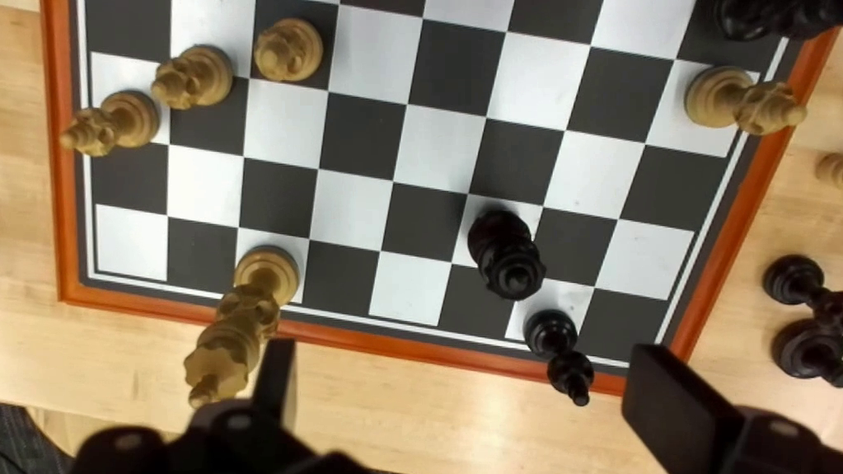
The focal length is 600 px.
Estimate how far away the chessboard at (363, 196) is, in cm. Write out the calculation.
True size ≈ 38.2 cm
Opposite edges: (55, 196), (761, 196)
Size in the image = 761 − 55 = 706 px
Depth = focal length × true size / size in the image = 600 × 38.2 / 706 = 32.5 cm
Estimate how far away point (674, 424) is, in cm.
13.6
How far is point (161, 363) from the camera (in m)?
0.400
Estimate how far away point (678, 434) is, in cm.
13.5
